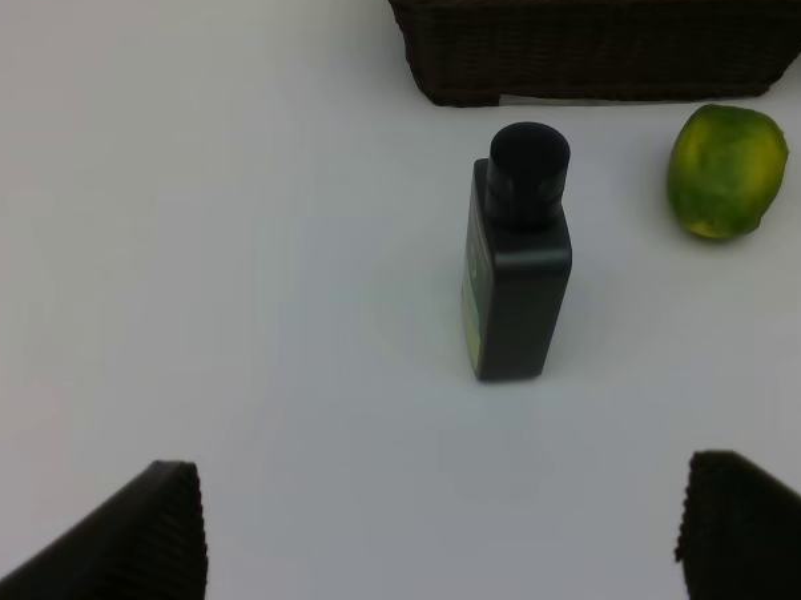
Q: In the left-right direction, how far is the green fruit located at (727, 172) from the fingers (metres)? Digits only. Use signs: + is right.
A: 0.162
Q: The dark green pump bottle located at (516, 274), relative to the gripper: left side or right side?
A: right
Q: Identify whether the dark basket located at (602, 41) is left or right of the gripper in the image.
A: right
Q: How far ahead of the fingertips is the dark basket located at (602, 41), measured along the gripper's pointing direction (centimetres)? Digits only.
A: 39.7
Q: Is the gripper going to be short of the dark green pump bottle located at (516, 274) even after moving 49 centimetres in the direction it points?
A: No.
